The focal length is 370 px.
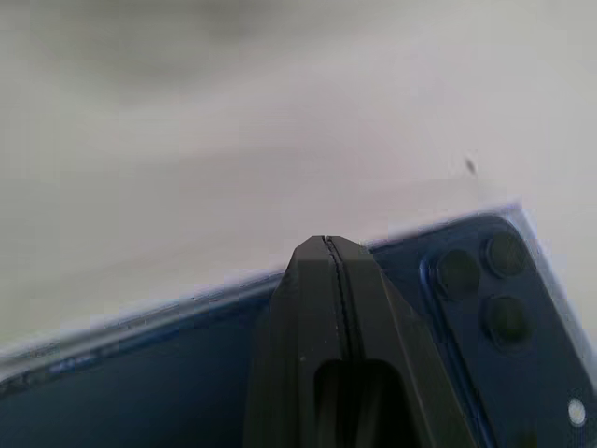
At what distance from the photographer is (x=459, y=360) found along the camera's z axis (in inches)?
4.20

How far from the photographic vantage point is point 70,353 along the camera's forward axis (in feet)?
0.29

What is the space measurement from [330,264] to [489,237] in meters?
0.08

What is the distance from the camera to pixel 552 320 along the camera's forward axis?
121 millimetres

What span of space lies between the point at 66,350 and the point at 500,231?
0.453 ft

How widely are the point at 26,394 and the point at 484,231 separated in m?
0.14

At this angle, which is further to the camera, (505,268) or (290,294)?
(505,268)

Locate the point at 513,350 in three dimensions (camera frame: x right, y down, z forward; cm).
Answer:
(6.8, 3.9, 11.2)

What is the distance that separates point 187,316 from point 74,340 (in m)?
0.03

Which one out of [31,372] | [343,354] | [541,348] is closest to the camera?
[343,354]

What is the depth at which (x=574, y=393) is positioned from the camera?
0.11 meters

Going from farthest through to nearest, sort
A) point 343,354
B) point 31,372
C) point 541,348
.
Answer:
point 541,348 → point 31,372 → point 343,354

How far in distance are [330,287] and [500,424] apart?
76mm

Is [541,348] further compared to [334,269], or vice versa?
[541,348]

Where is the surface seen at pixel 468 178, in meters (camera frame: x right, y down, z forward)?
(0.076, -0.019, 0.158)

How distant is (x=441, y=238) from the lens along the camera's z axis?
0.12 meters

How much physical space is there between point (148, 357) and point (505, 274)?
0.12 meters

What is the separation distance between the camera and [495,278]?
12.5cm

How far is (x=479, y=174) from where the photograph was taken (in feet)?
0.53

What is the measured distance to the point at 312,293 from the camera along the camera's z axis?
6.8 centimetres

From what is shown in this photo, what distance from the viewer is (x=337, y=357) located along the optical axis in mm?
57

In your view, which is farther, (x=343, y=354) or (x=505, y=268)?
(x=505, y=268)

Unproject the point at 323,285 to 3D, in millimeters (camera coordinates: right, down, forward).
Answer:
(6, 12, 70)
